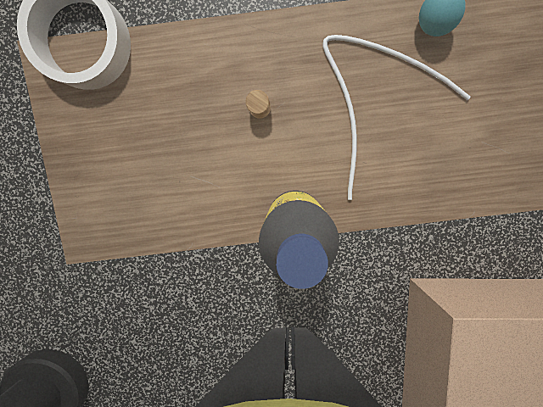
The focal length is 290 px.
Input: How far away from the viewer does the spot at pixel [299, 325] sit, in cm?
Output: 34.0
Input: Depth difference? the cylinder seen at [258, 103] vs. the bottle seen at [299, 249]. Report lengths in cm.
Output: 11.9
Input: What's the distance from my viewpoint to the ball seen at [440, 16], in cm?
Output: 25.7
